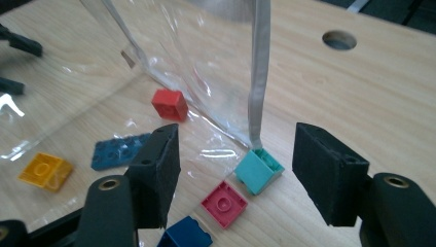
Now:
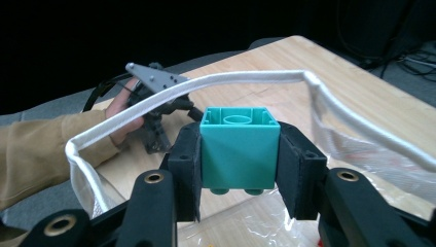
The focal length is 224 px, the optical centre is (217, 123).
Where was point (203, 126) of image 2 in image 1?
moved
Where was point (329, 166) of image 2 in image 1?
[174, 53]
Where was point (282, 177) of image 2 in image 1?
on the gripper
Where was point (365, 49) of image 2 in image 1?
out of view
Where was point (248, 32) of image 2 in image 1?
out of view
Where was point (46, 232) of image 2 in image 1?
on the gripper
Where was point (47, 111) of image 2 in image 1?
out of view
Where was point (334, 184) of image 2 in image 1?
on the gripper
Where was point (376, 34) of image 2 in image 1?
out of view
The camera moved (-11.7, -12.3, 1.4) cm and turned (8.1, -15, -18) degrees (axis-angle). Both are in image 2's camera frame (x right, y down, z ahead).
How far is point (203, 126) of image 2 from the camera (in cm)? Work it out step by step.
Match in image 1: it moved, so can't triangulate
Estimated depth ≈ 9.0 cm
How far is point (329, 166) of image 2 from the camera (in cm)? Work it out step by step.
Match in image 1: (174, 53)
Lens distortion: small
With the camera's turn undone = (174, 53) rotated by (-8.1, 15, 18) degrees = (251, 86)
Parallax in y = 86 − 166 = -80 px
Pixels from centre = 86 − 123 = -37 px
Depth = (focal length × move down − pixels from centre × move ahead) ÷ parallax = (224 × (-12.3) − (-37) × 1.4) ÷ (-80) = (-2755.2 − (-51.8)) ÷ (-80) = -2703.4 ÷ (-80) = 33.8 cm
